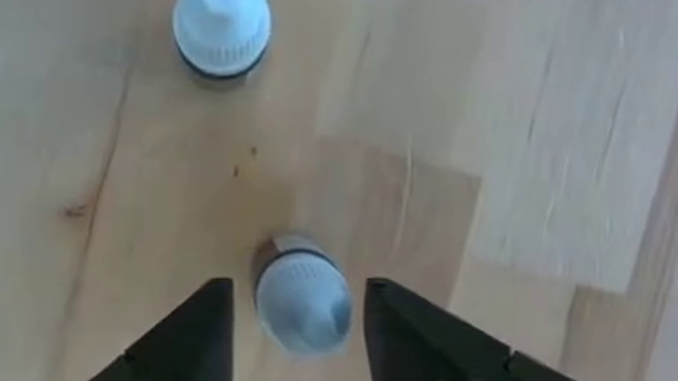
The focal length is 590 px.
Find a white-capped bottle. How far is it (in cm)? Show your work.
Pixel: (303, 289)
Edge pixels: (253, 294), (350, 294)
Size in pixels = 350 - 253 = 97 px
Real size: about 1.8 cm
Depth = focal length * real size / size in pixels = 590 * 1.8 / 97 = 10.9 cm
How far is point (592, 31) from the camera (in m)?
0.139
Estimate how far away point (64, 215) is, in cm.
13.7
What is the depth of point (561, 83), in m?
0.140
